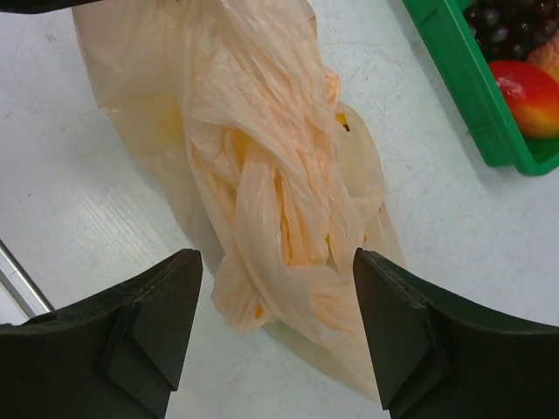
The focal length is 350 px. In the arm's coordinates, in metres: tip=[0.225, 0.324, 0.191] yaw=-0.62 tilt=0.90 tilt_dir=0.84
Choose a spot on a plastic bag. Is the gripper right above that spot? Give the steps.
Plastic bag: pixel (216, 91)
Going straight down, the gripper lands at: (266, 248)
Error right in the image ≈ -0.024 m
Error up in the image ≈ 0.070 m
Image right, in the arm's axes = (cos(yaw), sin(yaw)) = (cos(-0.62), sin(-0.62)) = (0.814, -0.581)
Image up, in the arm's axes = (-sin(yaw), cos(yaw)) = (0.581, 0.814)
Move = error right × image right + error up × image up = -0.024 × (0.814, -0.581) + 0.070 × (0.581, 0.814) = (0.021, 0.071) m
New position = tip + move = (0.225, 0.324) + (0.021, 0.071) = (0.246, 0.395) m
Length of the move = √(0.021² + 0.071²) = 0.074 m
Lined up (within 0.02 m)? 0.074 ≥ 0.02, so no
